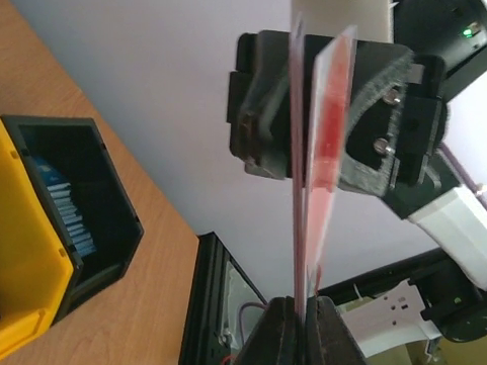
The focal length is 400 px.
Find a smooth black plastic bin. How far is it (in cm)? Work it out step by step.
Position in the image: (69, 143)
Endpoints: (58, 119), (102, 289)
Size in pixels = √((102 - 58)² + (289 - 119)²) = 176 px
True size ≈ 17.9 cm
Depth = focal length · true size / size in pixels = 400 · 17.9 / 176 = 40.7 cm
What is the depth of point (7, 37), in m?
0.470
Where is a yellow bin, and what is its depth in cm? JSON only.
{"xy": [28, 264], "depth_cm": 32.0}
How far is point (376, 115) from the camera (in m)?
0.167
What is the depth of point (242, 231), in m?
0.810
